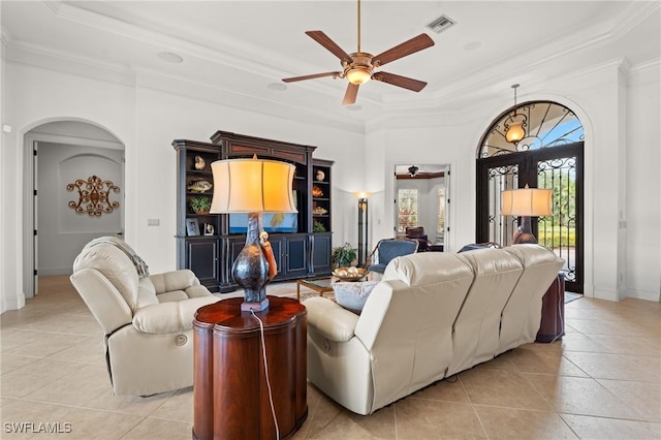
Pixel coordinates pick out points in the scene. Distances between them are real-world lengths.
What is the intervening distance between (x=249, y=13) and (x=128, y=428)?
3.97 metres

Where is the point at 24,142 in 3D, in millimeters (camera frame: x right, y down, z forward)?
(-4427, -1127, 4637)

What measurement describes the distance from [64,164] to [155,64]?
3.72 metres

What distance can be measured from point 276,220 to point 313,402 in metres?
3.88

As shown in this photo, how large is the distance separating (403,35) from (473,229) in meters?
3.66

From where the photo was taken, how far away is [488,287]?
2020 millimetres

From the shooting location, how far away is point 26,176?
457 cm

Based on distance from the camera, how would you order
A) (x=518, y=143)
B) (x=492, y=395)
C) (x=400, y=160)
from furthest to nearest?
(x=400, y=160)
(x=518, y=143)
(x=492, y=395)

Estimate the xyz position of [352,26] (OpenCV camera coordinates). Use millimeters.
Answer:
(270, -2358, 3906)

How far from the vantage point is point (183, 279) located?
10.6ft

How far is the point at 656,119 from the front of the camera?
14.2ft

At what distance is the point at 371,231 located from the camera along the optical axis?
6973mm

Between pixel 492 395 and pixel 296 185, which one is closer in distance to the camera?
pixel 492 395

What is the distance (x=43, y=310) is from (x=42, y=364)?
193 cm

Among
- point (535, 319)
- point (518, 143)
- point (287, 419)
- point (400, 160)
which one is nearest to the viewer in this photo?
point (287, 419)

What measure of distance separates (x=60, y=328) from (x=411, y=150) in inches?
237

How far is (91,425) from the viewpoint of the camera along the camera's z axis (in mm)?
1804

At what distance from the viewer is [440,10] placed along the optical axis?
3631 millimetres

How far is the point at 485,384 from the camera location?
223 centimetres

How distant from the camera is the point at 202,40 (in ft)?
13.5

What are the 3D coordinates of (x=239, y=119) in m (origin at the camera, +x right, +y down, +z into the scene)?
(-1.61, -1.77, 5.64)

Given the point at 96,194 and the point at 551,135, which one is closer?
the point at 551,135

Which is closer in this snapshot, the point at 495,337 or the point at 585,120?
the point at 495,337
